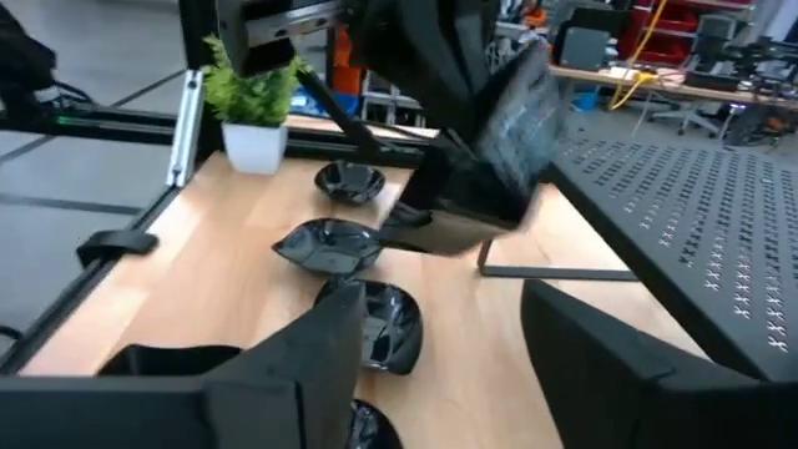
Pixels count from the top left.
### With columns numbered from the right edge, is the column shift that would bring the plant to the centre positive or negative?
negative

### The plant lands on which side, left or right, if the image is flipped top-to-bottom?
left

